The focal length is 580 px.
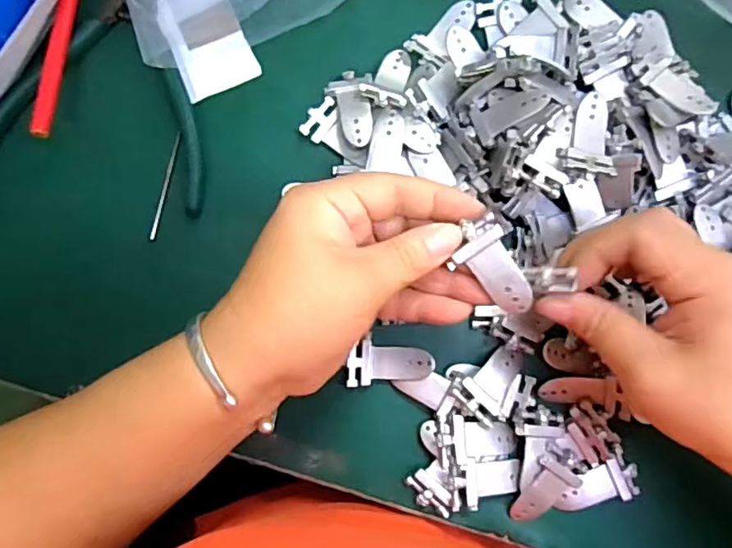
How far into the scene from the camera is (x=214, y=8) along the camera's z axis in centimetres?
32.6

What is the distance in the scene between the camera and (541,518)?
31.0cm

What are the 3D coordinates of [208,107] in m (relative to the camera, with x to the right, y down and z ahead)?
(-0.087, -0.092, 0.323)

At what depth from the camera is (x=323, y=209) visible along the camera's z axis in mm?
233

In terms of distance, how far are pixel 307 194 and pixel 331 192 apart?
0.033 ft

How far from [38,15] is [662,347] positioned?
0.33m

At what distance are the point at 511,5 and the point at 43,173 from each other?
272mm

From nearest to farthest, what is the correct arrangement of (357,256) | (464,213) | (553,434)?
(357,256)
(464,213)
(553,434)

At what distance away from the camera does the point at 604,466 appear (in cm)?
30.7

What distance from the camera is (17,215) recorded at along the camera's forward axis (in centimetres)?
31.8

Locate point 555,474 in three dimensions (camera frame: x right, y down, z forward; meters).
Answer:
(0.098, 0.103, 0.300)

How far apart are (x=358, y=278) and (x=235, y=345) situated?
5.3 centimetres

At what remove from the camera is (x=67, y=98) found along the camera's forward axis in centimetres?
31.0

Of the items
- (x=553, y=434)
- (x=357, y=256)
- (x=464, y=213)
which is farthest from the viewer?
(x=553, y=434)

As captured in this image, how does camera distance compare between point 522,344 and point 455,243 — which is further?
point 522,344

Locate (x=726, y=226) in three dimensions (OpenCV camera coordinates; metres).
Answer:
(0.186, -0.025, 0.301)

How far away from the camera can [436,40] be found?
326mm

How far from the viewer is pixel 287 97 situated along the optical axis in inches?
12.78

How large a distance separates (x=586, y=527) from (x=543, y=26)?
0.896 feet

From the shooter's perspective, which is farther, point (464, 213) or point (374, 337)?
point (374, 337)

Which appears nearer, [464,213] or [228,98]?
[464,213]

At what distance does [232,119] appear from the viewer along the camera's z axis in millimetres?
324

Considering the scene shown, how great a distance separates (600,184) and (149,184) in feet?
0.79
